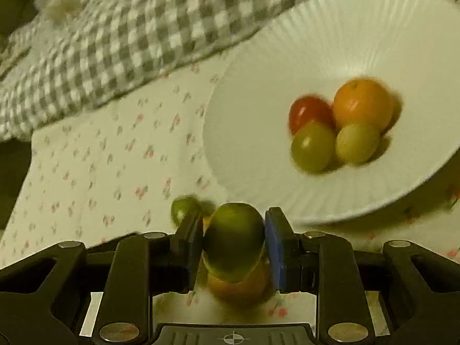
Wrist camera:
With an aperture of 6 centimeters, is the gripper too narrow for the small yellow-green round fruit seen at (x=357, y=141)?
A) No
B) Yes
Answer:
A) No
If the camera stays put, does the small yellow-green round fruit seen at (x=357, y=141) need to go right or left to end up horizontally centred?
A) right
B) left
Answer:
B) left
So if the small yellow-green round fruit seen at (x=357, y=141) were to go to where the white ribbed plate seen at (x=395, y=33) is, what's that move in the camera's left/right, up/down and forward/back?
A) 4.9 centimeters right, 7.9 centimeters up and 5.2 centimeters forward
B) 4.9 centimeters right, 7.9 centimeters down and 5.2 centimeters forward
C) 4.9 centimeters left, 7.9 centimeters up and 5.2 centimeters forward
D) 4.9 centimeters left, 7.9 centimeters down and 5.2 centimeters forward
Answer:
A) 4.9 centimeters right, 7.9 centimeters up and 5.2 centimeters forward
